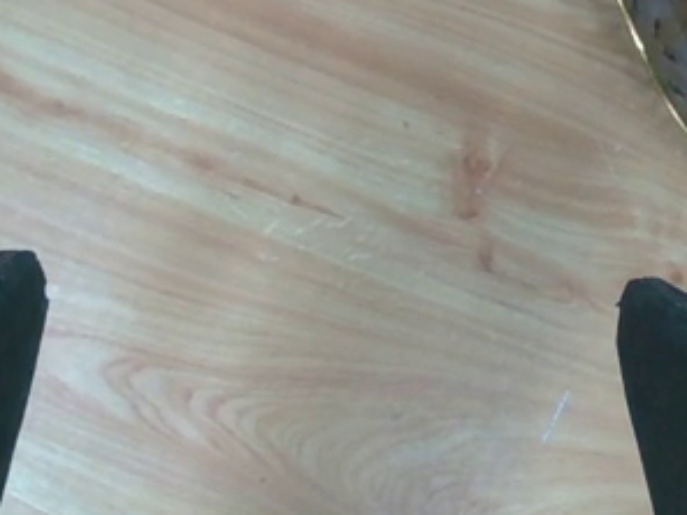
Which object lies further away from the lens, the spot at (124, 230) or the spot at (657, 402)? Reply in plain English.

Probably the spot at (124, 230).

Depth of the spot at (207, 165) from the viewer? Roughly is fine. Reply in plain English.

Somewhere near 37 centimetres.

how about the spot at (486, 272), is it farther than 20 centimetres from the camera
True or false?

true

what is distance of the spot at (89, 73) to the camera
Roughly is fine. Reply in plain English.

36 centimetres, roughly.

Give me the depth of the spot at (456, 314). Roughly is fine. Reply in plain English.

39 centimetres or so.

